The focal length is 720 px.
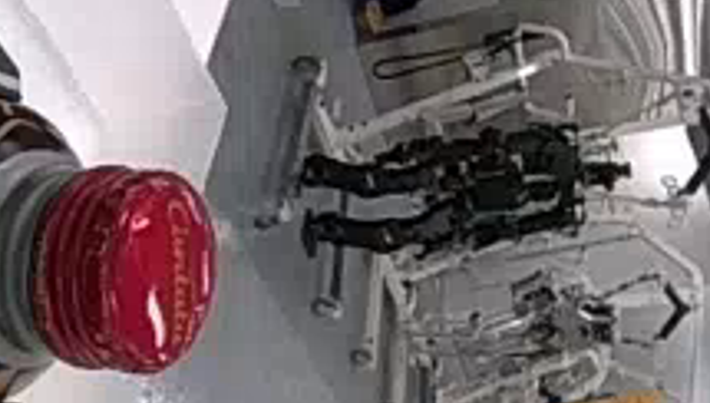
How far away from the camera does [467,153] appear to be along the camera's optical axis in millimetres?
2799

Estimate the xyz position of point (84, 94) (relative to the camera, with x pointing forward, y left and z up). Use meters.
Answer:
(0.458, 0.175, 0.069)

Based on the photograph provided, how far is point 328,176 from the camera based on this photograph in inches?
114.81

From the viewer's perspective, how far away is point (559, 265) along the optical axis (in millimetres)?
4011

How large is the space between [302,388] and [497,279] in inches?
70.77

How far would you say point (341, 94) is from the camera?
12.923ft

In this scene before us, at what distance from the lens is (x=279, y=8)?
3.326 metres

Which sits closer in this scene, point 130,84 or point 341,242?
point 130,84

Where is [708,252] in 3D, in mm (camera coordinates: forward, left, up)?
(5747, -2771, -410)

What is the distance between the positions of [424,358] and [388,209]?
1526mm

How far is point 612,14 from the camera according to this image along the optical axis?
4.642 meters

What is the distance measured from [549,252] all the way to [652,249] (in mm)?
522

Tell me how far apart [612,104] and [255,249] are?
8.115 feet

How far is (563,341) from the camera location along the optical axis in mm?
3589

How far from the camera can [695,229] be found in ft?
19.367

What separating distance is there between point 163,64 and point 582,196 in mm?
2619

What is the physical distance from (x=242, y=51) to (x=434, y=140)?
0.836m

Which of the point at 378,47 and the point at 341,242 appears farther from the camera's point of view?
the point at 378,47

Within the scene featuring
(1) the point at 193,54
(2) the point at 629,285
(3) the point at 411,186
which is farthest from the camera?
(2) the point at 629,285

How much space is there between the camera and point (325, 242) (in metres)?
3.083

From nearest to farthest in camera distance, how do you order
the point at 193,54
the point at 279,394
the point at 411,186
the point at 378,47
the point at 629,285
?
1. the point at 193,54
2. the point at 279,394
3. the point at 411,186
4. the point at 629,285
5. the point at 378,47

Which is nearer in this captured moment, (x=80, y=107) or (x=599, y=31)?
(x=80, y=107)

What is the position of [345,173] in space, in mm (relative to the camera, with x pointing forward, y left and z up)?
(2900, 44, 110)
